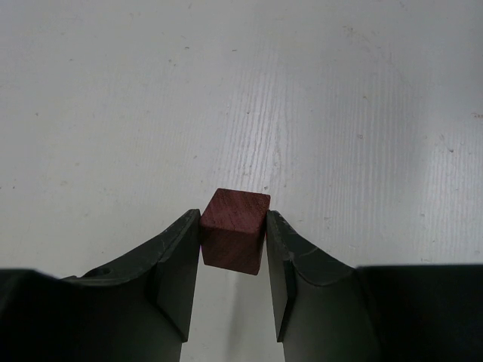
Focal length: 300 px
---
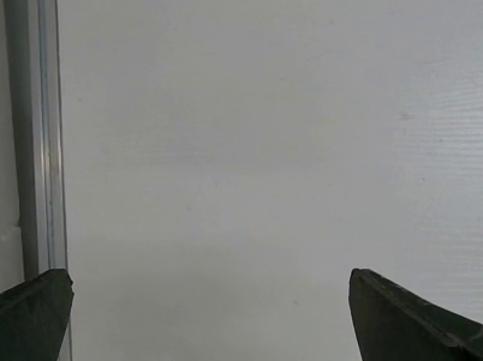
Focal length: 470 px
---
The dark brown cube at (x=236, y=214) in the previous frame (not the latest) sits 5.5 inches from the camera.
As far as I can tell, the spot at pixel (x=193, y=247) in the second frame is 13.2 inches from the camera.
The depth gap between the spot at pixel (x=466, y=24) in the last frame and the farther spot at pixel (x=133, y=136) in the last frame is 2.2 inches.
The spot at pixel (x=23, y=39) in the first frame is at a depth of 11.6 inches.
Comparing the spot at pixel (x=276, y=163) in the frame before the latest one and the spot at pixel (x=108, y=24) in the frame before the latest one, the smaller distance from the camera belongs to the spot at pixel (x=276, y=163) in the frame before the latest one.
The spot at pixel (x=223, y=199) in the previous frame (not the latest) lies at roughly 5.8 inches from the camera.
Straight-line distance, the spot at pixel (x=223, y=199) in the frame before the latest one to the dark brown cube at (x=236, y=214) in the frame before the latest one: 0.5 inches.
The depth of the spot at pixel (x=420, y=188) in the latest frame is 11.7 inches.
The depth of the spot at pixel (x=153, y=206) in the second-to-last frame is 9.5 inches.
